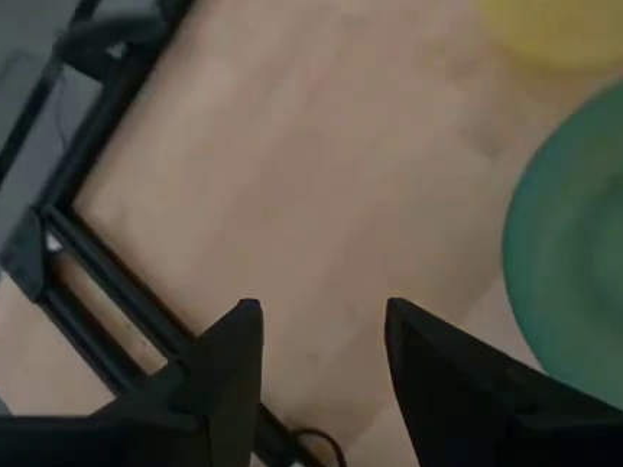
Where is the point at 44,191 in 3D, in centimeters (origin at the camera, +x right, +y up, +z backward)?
(-23.1, 3.6, -39.0)

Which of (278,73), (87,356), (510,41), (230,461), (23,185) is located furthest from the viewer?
(23,185)

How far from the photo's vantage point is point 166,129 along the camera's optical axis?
37.3cm

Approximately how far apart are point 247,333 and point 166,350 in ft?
0.959

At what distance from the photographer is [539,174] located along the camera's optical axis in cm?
28.1

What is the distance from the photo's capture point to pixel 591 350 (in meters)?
0.269

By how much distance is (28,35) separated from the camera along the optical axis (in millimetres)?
1437

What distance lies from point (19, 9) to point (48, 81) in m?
0.289

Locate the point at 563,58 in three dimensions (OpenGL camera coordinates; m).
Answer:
(0.146, 0.102, -0.280)

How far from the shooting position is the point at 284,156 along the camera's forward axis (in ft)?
1.110

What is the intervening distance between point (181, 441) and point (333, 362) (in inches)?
11.19

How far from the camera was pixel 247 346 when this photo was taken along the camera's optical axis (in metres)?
0.080

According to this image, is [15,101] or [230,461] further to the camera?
[15,101]

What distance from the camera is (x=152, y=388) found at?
6.3 cm

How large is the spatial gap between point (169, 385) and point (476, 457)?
46mm

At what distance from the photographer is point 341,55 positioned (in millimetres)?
327

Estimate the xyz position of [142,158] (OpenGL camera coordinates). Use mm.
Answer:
(-140, 62, -380)

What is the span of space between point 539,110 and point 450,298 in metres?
0.124

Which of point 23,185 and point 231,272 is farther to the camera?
point 23,185

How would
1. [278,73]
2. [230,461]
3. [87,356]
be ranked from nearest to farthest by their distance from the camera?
[230,461] < [278,73] < [87,356]

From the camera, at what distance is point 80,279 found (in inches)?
15.09

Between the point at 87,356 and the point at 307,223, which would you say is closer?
the point at 307,223

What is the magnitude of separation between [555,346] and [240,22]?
0.308m
